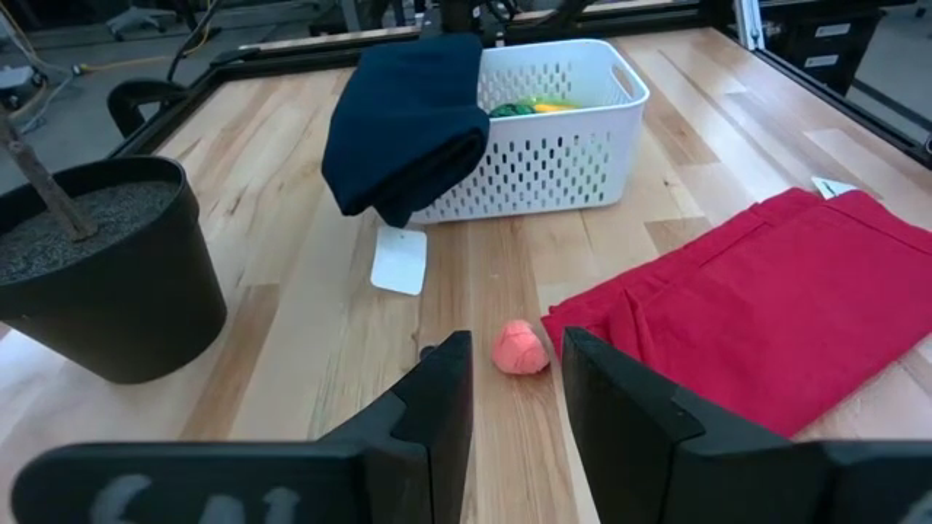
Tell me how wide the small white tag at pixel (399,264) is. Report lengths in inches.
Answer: 1.4
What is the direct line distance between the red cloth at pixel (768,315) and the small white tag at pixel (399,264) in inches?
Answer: 8.9
